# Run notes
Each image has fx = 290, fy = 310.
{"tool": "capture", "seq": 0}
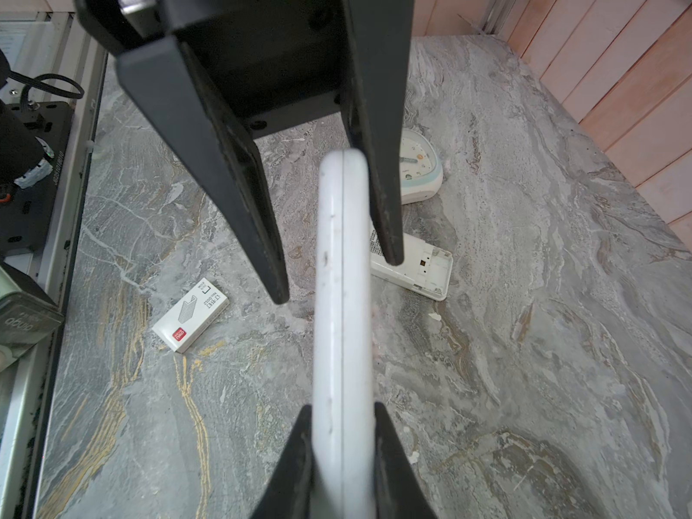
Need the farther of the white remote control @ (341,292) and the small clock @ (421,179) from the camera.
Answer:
The small clock
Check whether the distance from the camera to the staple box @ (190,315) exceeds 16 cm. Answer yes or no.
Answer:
Yes
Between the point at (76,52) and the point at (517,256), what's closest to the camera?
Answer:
The point at (517,256)
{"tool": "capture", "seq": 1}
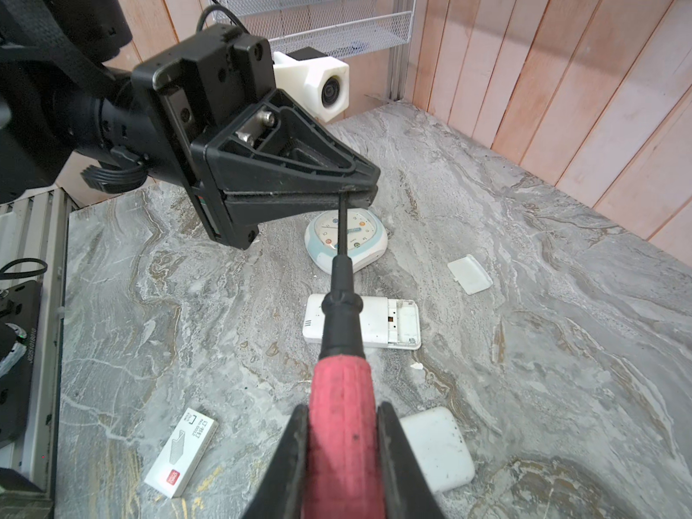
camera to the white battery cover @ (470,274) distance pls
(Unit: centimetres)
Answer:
37.5 cm
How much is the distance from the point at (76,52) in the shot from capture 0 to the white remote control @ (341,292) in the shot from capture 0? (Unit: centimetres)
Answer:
57.8 cm
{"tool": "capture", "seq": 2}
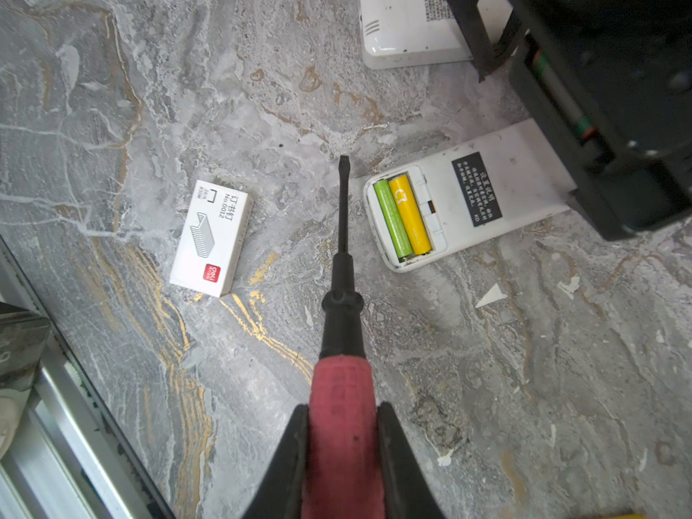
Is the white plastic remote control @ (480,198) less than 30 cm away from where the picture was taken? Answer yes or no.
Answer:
Yes
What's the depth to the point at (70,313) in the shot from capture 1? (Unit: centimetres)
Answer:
35.5 cm
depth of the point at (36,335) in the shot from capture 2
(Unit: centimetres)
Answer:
16.2 cm
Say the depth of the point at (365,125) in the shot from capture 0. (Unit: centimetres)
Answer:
8.8 cm
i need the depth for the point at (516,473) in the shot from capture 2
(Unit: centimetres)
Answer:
17.4 cm
